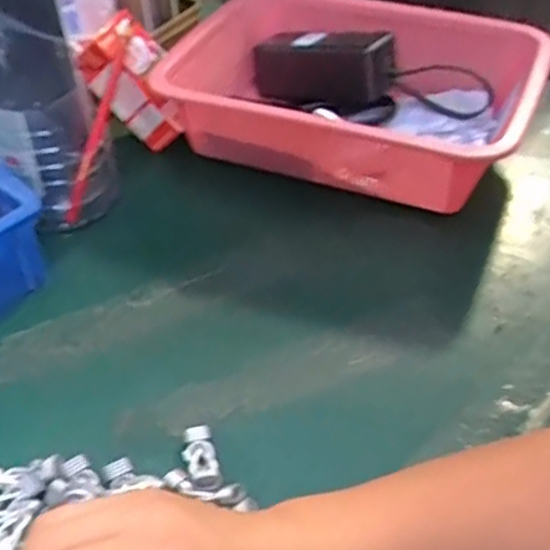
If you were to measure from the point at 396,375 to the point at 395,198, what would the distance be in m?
0.168

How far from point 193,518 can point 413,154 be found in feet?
1.076

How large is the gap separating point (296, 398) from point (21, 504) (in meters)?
0.172

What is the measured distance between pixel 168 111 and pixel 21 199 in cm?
16.7

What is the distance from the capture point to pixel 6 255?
0.475 m

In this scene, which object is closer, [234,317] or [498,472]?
[498,472]

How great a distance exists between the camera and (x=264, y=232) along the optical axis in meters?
0.667

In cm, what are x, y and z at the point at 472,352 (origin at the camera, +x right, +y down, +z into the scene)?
(13.0, 5.1, 47.0)

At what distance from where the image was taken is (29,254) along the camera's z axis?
1.613 feet

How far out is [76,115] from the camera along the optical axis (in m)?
0.550

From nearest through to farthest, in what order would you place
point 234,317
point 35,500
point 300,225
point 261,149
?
point 35,500
point 234,317
point 261,149
point 300,225

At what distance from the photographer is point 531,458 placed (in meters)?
0.345

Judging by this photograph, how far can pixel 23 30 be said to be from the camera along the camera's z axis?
509 millimetres

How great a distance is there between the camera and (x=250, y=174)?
630 mm

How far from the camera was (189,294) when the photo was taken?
0.501 metres

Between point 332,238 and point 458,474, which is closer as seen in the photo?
point 458,474

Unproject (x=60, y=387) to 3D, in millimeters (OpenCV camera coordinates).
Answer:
(-141, 74, 455)

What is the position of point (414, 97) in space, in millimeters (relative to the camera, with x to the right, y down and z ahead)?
(121, -153, 623)

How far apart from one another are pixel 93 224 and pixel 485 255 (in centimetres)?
32.2

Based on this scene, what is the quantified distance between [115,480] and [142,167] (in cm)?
33.7

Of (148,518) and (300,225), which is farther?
(300,225)

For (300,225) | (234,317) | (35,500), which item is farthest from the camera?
(300,225)

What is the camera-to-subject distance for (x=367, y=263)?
0.643 m
